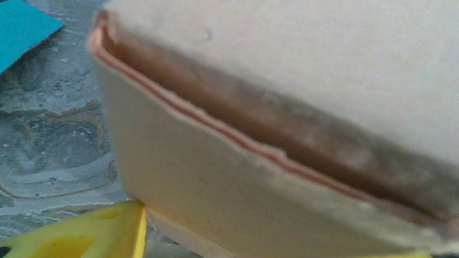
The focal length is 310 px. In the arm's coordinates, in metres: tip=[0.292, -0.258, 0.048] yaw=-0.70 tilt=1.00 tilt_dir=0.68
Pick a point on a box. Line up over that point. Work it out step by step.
Box: at (308, 26)
Going straight down, the gripper lands at: (212, 215)
Offset right in the picture ~ -0.010 m (measured in the arm's xy plane; from this camera angle, the point appears right of the landing spot)
Offset up in the picture ~ 0.009 m
Picture right, in the arm's axes = (cos(yaw), sin(yaw)) = (cos(-0.70), sin(-0.70)) = (0.765, -0.644)
Picture up, in the arm's axes = (-sin(yaw), cos(yaw)) = (0.644, 0.765)
Move = offset right * picture right + offset up * picture up = -0.010 * (0.765, -0.644) + 0.009 * (0.644, 0.765) = (-0.002, 0.013) m
New position = tip + move = (0.292, -0.258) + (-0.002, 0.013) = (0.290, -0.245) m
Length of the move = sqrt((-0.002)**2 + 0.013**2) = 0.013 m
Lined up before the move (within 0.02 m)? 0.013 < 0.02, so yes
